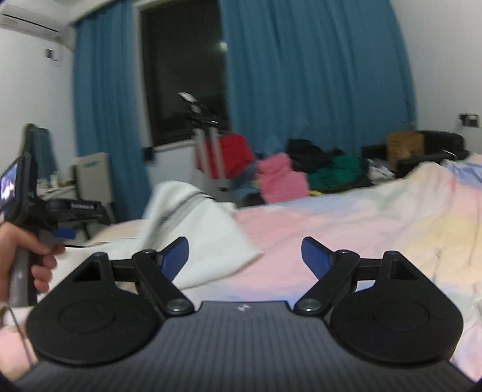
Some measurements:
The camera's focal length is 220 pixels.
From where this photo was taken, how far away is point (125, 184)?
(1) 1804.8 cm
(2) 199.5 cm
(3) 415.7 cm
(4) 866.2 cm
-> (2)
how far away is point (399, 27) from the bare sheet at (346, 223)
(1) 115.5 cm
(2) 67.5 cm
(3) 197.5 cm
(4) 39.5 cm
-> (3)
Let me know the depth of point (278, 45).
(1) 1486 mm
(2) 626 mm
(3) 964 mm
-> (1)
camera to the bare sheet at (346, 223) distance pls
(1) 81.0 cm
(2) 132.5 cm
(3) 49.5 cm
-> (3)
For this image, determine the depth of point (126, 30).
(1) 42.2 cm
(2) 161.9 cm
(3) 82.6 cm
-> (2)
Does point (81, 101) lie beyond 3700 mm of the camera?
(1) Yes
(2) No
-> (2)
